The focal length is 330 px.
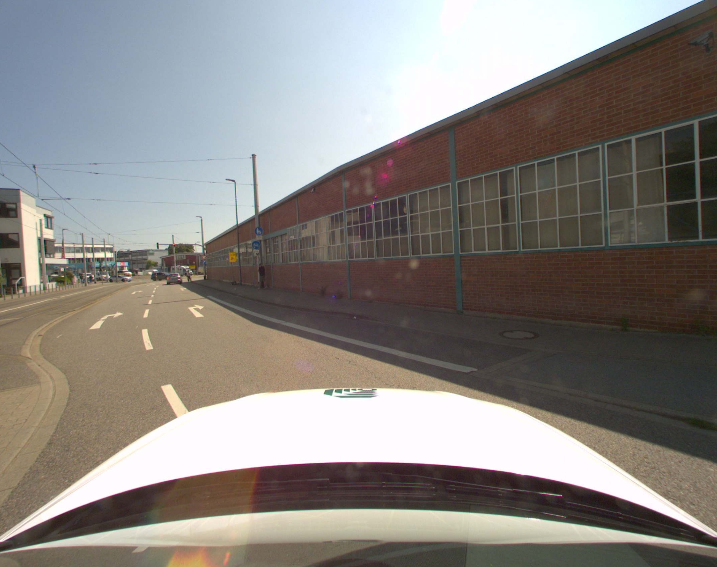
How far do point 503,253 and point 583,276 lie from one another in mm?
1702

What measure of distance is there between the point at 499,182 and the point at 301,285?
11586mm

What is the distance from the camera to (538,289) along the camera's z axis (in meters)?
7.56

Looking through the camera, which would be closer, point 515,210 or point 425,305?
point 515,210

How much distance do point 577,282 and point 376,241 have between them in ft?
20.5

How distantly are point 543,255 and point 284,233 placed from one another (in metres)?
14.6

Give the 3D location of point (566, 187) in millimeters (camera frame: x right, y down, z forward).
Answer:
(4485, -2068, 7112)

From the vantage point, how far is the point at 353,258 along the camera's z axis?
12.5 meters

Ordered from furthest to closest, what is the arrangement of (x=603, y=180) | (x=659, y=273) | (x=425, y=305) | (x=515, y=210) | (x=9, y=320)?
(x=9, y=320)
(x=425, y=305)
(x=515, y=210)
(x=603, y=180)
(x=659, y=273)

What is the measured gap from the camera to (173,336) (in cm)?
819

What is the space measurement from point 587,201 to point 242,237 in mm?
26307

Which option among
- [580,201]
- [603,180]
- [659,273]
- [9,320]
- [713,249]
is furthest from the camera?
[9,320]

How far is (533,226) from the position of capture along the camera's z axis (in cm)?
770

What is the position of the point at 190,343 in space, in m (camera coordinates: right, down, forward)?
(-3.81, 1.32, 7.27)

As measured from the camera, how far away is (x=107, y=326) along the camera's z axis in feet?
33.1

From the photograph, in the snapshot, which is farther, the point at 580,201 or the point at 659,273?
the point at 580,201

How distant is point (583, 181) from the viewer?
6.95 metres

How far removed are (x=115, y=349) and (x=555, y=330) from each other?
9.34 meters

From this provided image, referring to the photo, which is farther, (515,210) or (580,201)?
(515,210)

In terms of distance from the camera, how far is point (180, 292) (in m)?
26.6

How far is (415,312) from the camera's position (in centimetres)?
978

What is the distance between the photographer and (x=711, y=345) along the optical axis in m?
5.07

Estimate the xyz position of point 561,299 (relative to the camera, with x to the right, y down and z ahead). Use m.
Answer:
(4.36, 0.33, 7.24)
